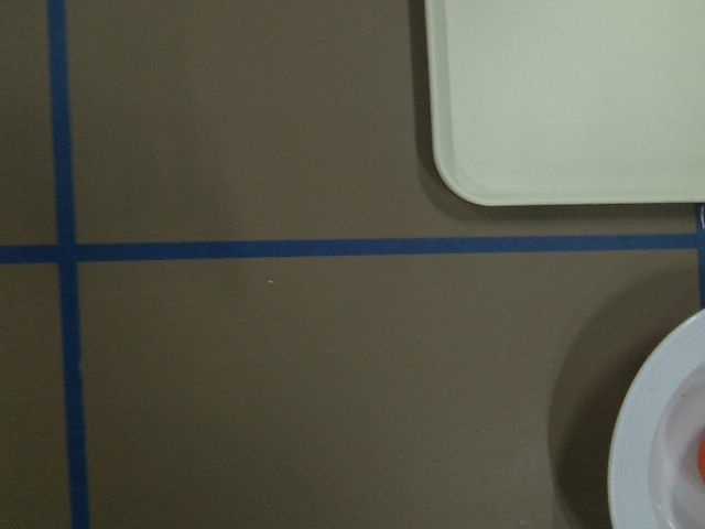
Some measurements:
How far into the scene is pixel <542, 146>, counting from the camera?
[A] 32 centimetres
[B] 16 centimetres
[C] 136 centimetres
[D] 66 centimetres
[A] 32 centimetres
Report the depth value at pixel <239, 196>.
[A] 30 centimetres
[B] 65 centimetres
[A] 30 centimetres
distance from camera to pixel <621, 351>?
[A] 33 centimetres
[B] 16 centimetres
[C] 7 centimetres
[A] 33 centimetres
